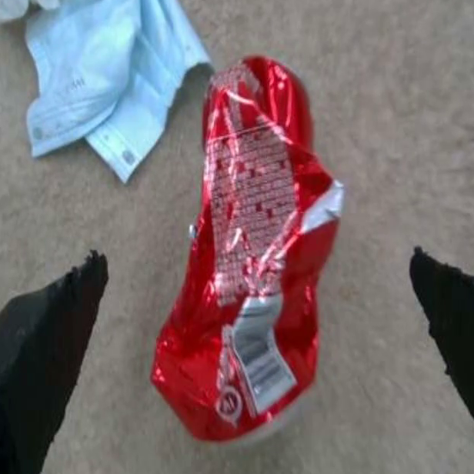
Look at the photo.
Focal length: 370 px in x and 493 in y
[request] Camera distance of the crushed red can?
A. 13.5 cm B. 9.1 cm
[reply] A
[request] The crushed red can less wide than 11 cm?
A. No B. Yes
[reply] B
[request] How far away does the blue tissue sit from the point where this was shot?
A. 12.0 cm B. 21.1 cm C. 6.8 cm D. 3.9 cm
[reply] B
